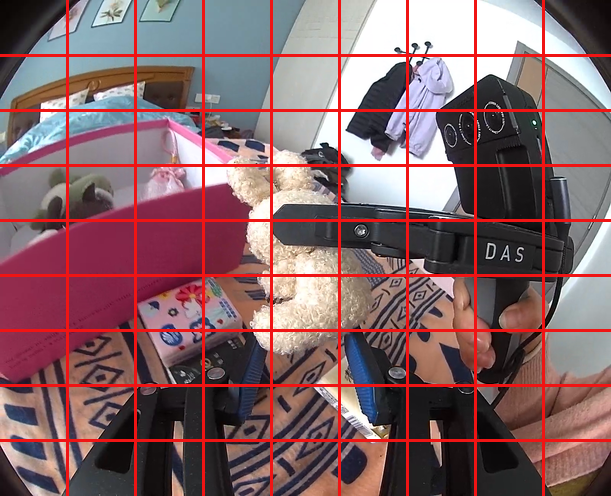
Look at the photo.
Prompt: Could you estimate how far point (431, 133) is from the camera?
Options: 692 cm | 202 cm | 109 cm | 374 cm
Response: 109 cm

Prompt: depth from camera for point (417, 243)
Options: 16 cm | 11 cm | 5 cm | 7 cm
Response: 7 cm

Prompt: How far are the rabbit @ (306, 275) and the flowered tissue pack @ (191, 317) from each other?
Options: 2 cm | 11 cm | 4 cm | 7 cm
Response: 11 cm

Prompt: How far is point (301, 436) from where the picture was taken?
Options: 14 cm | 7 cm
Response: 14 cm

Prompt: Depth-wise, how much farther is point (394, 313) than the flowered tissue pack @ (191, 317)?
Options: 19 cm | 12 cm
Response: 12 cm

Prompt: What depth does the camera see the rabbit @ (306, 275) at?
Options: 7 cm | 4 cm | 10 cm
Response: 10 cm

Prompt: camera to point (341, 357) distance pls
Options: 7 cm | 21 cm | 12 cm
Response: 21 cm

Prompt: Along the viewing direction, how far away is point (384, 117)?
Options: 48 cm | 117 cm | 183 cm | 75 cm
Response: 117 cm

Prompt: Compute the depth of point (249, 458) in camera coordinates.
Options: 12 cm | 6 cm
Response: 12 cm

